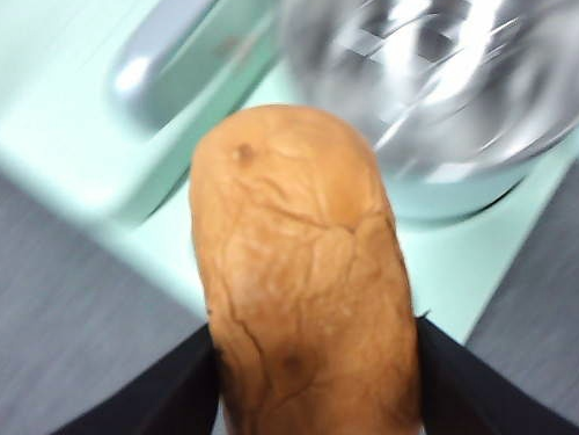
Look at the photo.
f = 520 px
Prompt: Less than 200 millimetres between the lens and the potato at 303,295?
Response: Yes

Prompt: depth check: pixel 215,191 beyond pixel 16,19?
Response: No

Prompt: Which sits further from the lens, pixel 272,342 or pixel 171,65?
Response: pixel 171,65

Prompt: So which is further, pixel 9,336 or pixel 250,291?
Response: pixel 9,336

